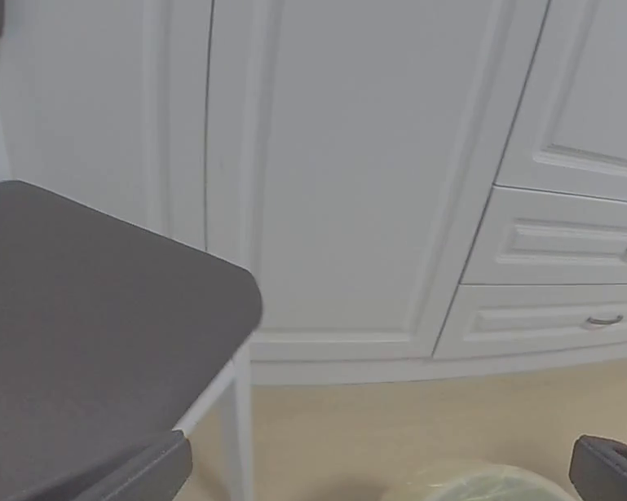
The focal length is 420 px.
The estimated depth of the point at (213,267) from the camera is 35.4 centimetres.
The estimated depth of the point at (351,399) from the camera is 78.0 centimetres.
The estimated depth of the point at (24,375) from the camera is 23.6 centimetres.
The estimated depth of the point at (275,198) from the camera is 56.1 centimetres.
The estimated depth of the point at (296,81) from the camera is 47.4 centimetres.
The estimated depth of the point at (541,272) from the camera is 67.7 centimetres.
